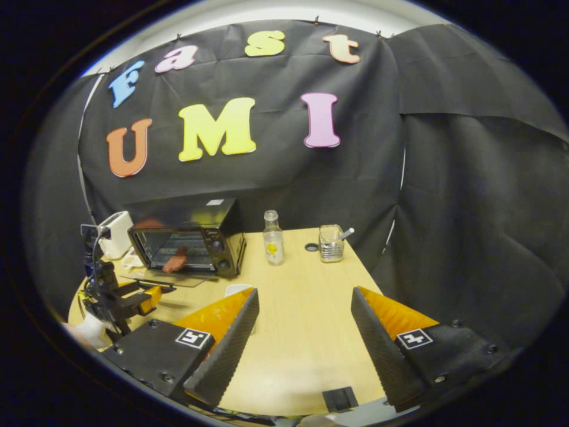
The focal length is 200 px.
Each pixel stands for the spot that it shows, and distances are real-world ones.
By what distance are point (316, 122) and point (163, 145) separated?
2.261 feet

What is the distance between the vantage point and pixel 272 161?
2.497 ft

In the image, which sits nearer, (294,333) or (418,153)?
(294,333)

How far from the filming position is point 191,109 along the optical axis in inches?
25.30

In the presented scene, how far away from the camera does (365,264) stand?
103.6 centimetres

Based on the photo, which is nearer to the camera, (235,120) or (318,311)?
(318,311)

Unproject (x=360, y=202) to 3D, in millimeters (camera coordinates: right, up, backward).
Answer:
(366, 62, -857)

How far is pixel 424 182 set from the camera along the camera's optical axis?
64.4cm

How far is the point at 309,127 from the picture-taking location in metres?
0.714

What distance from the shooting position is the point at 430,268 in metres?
0.620

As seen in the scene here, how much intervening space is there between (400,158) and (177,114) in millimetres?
1083

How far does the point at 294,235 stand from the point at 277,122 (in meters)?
0.542

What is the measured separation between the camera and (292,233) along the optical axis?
0.786m

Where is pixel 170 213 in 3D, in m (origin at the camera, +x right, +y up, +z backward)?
(-0.385, 0.002, -0.556)

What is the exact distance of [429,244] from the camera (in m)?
0.639

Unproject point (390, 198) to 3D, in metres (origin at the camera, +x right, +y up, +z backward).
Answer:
(0.545, 0.089, -0.860)

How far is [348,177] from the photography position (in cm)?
80.8

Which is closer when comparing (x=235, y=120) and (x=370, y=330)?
(x=370, y=330)

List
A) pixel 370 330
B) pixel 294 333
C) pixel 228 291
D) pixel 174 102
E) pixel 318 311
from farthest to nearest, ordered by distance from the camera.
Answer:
pixel 174 102 → pixel 228 291 → pixel 318 311 → pixel 294 333 → pixel 370 330

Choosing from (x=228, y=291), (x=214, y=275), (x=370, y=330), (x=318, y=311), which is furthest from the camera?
(x=214, y=275)

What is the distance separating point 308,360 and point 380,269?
967 millimetres

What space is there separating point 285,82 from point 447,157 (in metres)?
0.746

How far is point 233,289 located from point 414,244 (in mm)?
822
